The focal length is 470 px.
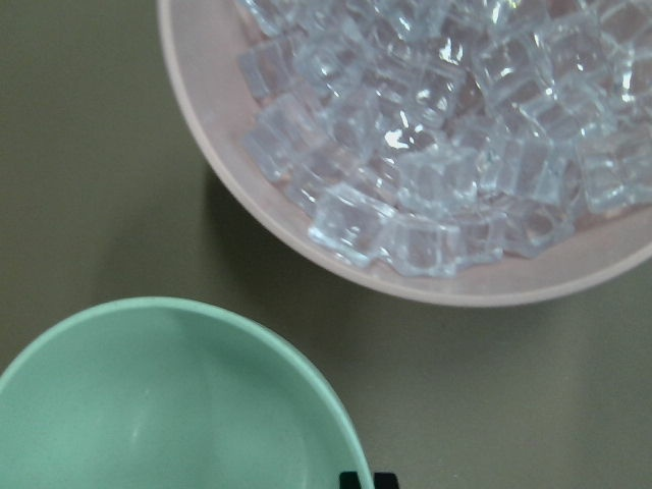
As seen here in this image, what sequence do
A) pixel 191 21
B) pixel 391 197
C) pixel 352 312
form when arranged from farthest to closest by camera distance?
pixel 352 312, pixel 391 197, pixel 191 21

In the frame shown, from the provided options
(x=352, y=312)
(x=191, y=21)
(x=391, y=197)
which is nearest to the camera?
(x=191, y=21)

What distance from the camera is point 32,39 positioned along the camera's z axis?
261 millimetres

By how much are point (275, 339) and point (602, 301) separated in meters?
0.182

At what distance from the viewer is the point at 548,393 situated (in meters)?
0.247

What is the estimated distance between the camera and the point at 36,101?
10.23 inches

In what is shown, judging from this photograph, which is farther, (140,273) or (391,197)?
(140,273)

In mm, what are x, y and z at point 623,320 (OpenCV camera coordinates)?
(156, 41, 247)

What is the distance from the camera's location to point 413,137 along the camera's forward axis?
204 mm

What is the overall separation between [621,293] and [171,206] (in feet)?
0.801

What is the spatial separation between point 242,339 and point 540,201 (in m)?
0.125

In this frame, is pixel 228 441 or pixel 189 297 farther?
pixel 189 297

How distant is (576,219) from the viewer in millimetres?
178

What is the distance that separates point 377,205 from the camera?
0.180 m

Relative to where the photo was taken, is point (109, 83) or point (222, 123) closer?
point (222, 123)

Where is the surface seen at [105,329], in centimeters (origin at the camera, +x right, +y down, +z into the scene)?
(-7.8, 3.0, 16.6)

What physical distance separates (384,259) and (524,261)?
2.12 inches

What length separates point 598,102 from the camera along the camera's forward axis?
0.185 meters

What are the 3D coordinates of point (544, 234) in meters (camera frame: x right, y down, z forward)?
(0.084, -0.003, 0.181)

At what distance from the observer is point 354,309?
25.1 centimetres

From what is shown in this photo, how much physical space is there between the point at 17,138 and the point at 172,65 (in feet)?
0.526

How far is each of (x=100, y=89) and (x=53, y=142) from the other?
39 millimetres

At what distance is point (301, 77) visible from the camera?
20.2cm
